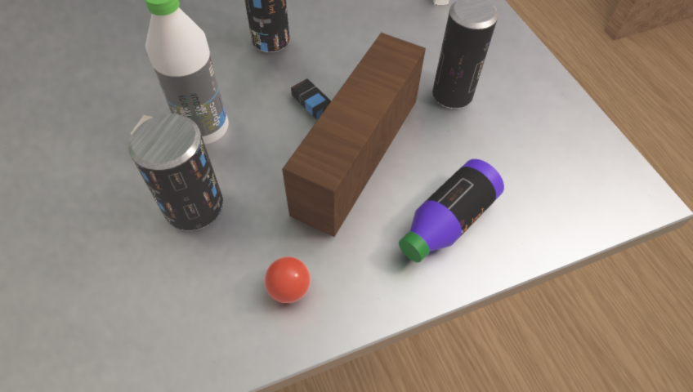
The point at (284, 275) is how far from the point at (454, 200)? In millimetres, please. About 187 mm.
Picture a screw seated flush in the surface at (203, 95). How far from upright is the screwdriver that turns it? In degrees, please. About 90°.
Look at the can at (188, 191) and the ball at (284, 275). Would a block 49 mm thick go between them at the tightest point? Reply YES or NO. YES.
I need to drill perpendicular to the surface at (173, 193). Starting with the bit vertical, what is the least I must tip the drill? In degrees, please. About 90°.
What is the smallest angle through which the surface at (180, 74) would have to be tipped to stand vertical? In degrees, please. About 0°.
